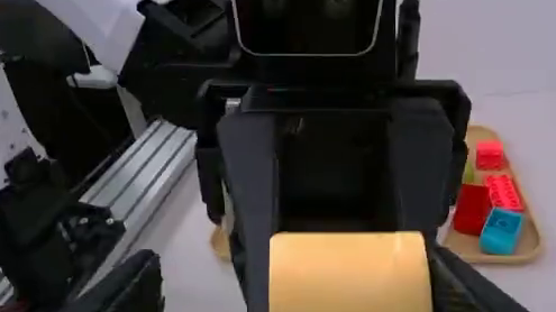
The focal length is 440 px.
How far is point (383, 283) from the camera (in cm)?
8.5
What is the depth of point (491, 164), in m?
0.59
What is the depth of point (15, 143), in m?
0.39
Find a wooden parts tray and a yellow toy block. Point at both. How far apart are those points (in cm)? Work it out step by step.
Wooden parts tray: pixel (522, 253), depth ~ 46.1 cm
Yellow toy block: pixel (349, 296), depth ~ 8.4 cm
Offset across the image ~ 26.1 cm
Depth offset = 46.1 - 8.4 = 37.7 cm
Straight-line distance = sqrt(offset across the image**2 + depth offset**2) = sqrt(26.1**2 + 37.7**2) = 45.9 cm
